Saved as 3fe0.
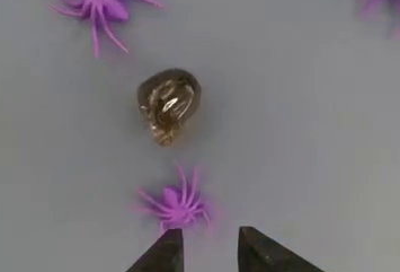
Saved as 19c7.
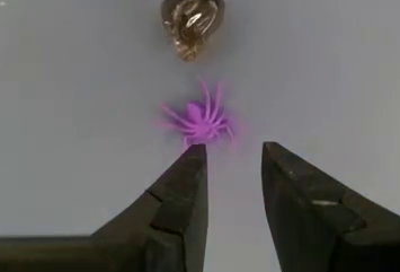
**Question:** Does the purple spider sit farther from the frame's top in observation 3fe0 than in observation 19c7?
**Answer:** Yes

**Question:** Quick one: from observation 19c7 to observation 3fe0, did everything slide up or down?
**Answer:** Down

